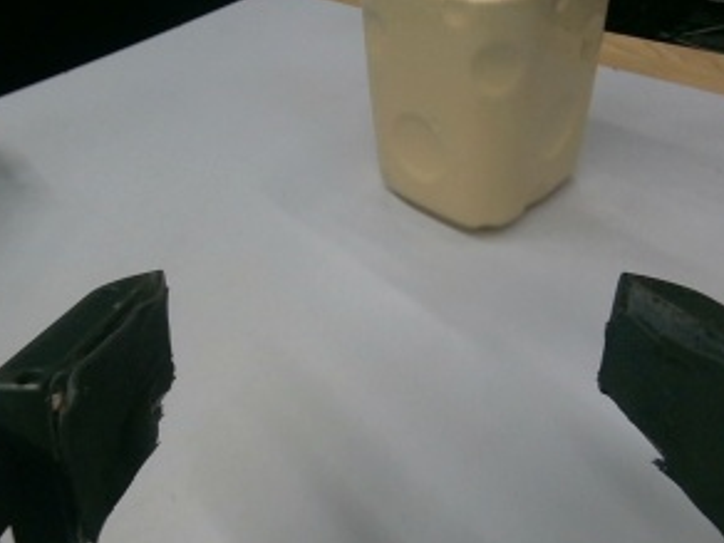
> How far from the camera would you say the spot at pixel 97,385 is, in millimetres? No need to be exact. Digits only.
67
> Please tell me whether the spot at pixel 288,311 or the spot at pixel 564,507 is farther from the camera.
spot at pixel 288,311
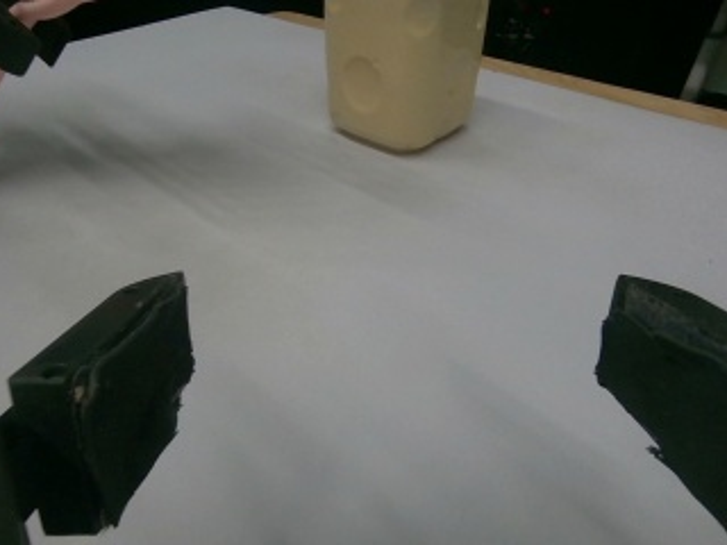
> How far from the camera would you say the spot at pixel 323,398 is, in millimetres? No need to be exact. Digits only.
179
> Please tell me whether the spot at pixel 380,396 or the spot at pixel 405,493 is farther from the camera.
spot at pixel 380,396
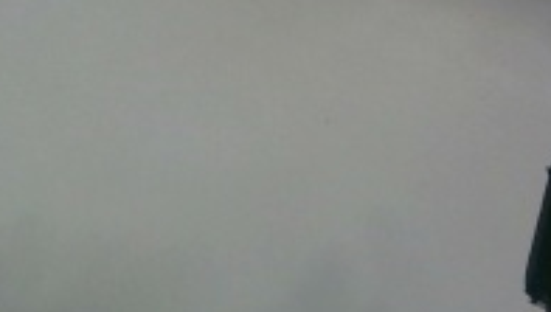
> How far from the camera would you say the spot at pixel 285,15 is, in millimetres? No need to be exact. Digits only.
262
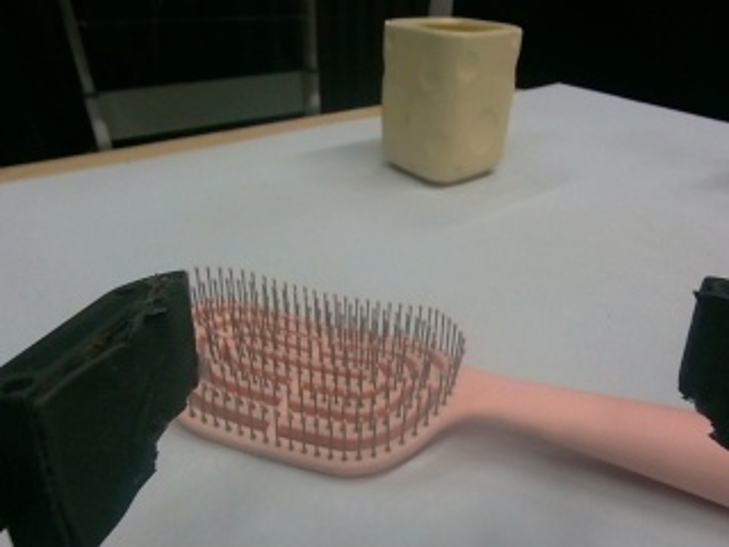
> How far from the camera would you say the spot at pixel 101,393 is, in millimetres? No need to be exact. Digits only.
65
